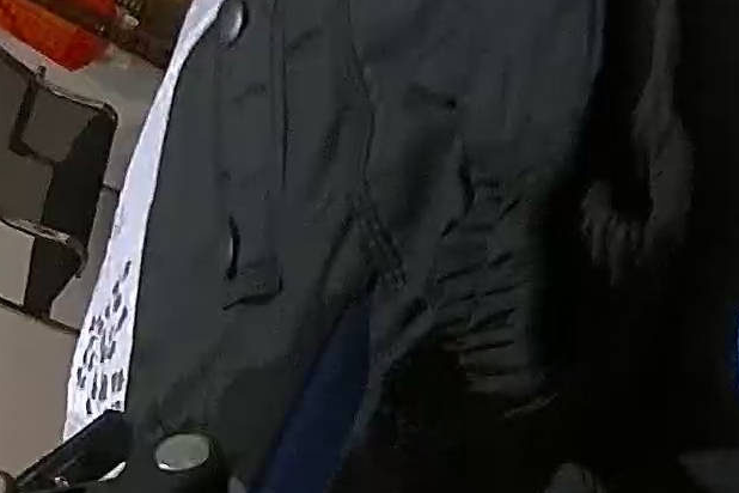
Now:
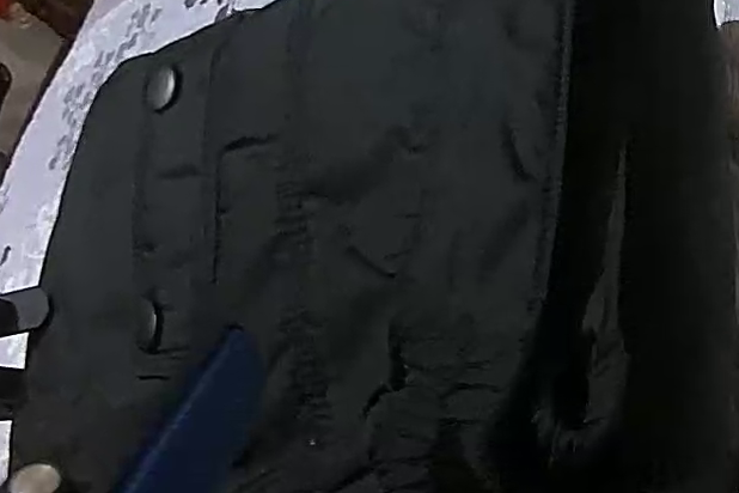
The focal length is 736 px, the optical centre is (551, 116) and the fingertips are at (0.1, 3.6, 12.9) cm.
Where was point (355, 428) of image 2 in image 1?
[423, 269]
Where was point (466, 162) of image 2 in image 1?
out of view
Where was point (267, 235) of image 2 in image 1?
[329, 118]
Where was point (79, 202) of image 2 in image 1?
[165, 165]
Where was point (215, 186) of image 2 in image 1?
[282, 92]
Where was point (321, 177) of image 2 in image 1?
[374, 39]
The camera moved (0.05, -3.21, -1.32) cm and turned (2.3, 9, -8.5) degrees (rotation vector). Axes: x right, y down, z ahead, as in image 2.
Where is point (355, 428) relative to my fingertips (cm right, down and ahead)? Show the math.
Match in image 1: (423, 269)
Lens distortion: too large to triangulate
Depth by eye ~ 15.5 cm
Right of the camera ~ -4.5 cm
Down from the camera ~ 7.2 cm
Offset = (right, down, depth) - fingertips = (-4.5, 7.2, 15.5) - (0.1, 3.6, 12.9) = (-4.6, 3.6, 2.6) cm
Between the fingers? no
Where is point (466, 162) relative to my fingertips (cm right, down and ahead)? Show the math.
Match in image 1: out of view, so can't triangulate
Depth by eye ~ 16.4 cm
Right of the camera = (x - centre x) * depth / focal length = (466 - 551) * 16.4 / 736 = -1.9 cm
Down from the camera = (y - centre y) * depth / focal length = (162 - 116) * 16.4 / 736 = 1.0 cm
Offset = (right, down, depth) - fingertips = (-1.9, 1.0, 16.4) - (0.1, 3.6, 12.9) = (-2.0, -2.6, 3.5) cm
Between the fingers? no
